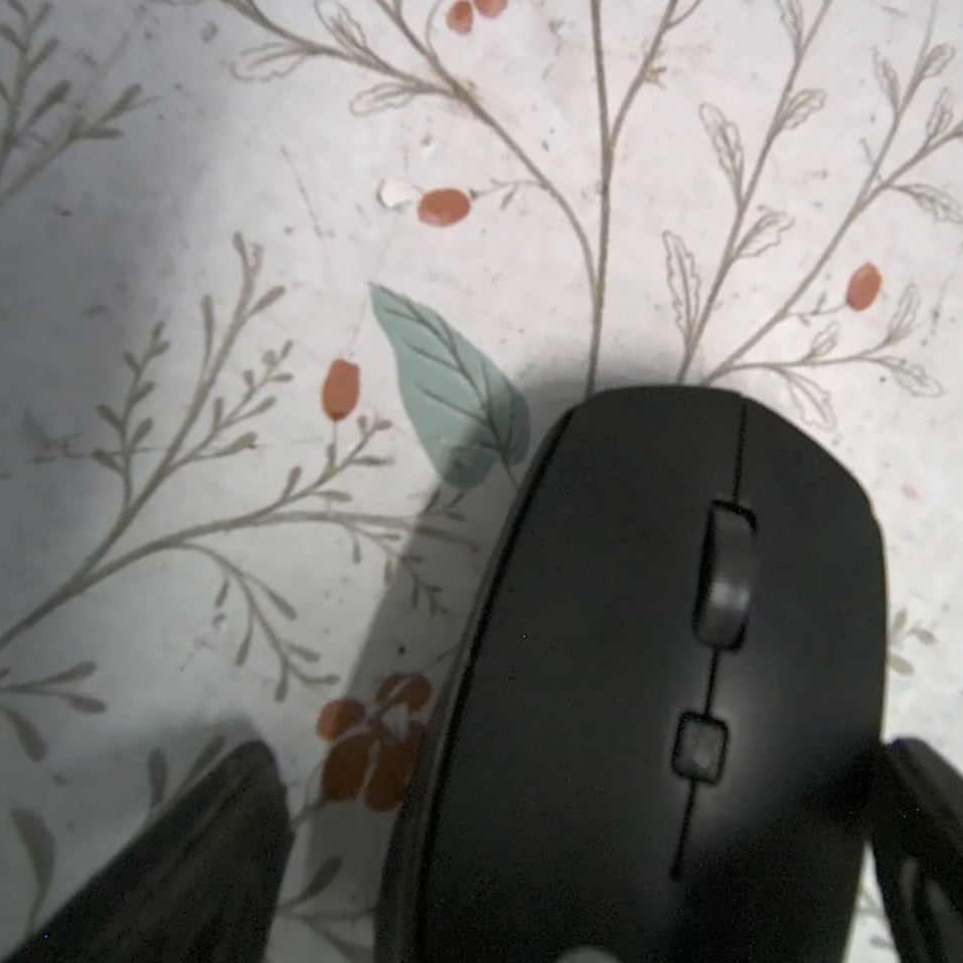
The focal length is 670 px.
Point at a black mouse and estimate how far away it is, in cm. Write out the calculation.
Location: (652, 624)
Edges: (454, 687), (884, 704)
Span in the image = sqrt((884 - 454)^2 + (704 - 687)^2) = 430 px
True span ≈ 5.7 cm
Distance = focal length * true span / span in the image = 670 * 5.7 / 430 = 8.9 cm
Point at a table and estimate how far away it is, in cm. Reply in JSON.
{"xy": [23, 207], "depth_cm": 9.5}
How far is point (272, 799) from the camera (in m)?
0.09
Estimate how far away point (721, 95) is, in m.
0.11
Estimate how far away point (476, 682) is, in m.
0.08
